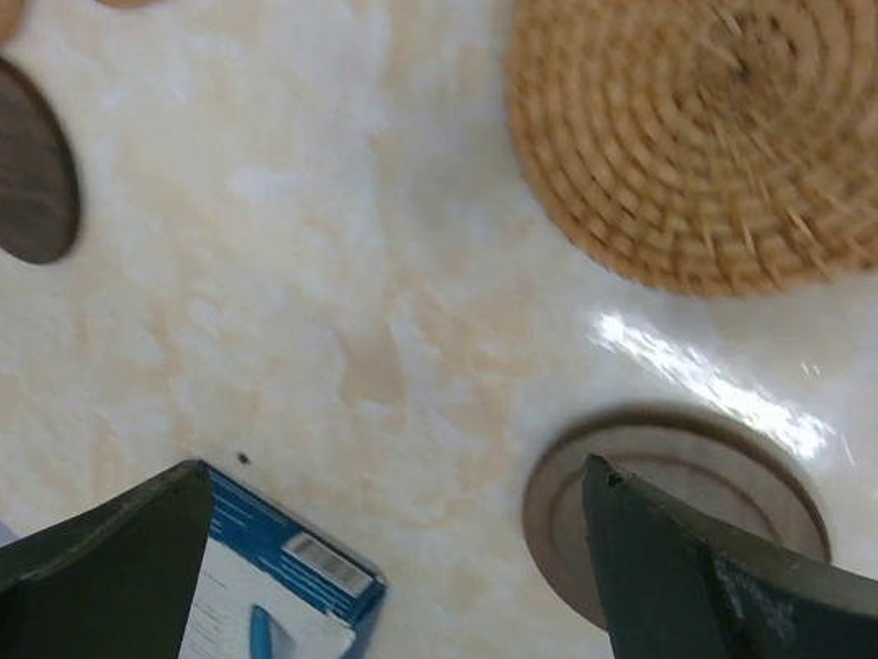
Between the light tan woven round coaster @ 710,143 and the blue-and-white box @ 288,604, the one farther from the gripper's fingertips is the blue-and-white box.
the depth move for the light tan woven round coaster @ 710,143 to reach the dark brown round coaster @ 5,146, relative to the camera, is farther
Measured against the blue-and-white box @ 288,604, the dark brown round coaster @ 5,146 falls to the left in the image.
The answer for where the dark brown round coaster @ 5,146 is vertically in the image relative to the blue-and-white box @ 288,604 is up.
